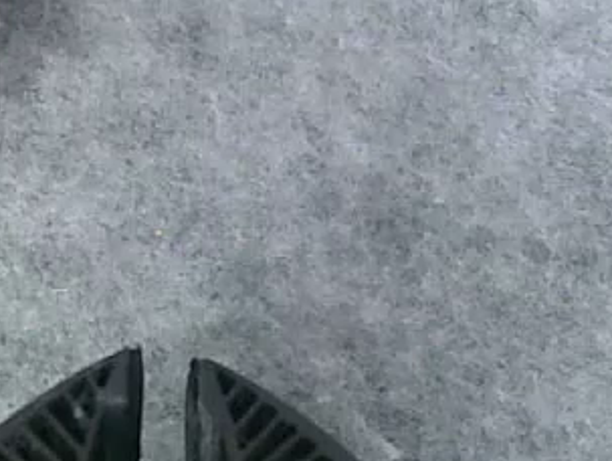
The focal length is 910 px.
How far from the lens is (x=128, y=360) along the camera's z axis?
13.0 cm

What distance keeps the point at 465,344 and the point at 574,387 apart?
2.4cm

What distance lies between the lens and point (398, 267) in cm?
19.2

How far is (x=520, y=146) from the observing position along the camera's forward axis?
8.29 inches

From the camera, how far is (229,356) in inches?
6.95

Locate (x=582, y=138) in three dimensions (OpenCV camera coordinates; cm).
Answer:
(6.3, -2.1, 21.6)

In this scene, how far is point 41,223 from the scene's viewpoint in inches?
6.96

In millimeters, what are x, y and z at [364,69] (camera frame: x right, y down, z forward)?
(13, -36, 208)

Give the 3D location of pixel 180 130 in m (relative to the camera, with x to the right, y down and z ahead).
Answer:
(-0.027, -0.021, 0.191)

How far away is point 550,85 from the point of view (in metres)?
0.219

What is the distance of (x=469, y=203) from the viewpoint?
0.202 metres

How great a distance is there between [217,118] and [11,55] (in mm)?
45

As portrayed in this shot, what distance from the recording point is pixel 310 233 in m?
0.190

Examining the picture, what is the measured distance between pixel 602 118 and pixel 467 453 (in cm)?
8.8

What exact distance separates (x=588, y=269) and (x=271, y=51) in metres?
0.084

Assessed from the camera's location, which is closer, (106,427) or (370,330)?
(106,427)

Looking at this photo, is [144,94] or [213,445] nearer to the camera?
[213,445]

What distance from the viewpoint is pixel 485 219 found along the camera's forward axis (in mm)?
202

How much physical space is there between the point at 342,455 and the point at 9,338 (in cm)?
8.4

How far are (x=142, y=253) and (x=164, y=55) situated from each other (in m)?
0.046

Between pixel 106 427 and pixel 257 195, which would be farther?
pixel 257 195
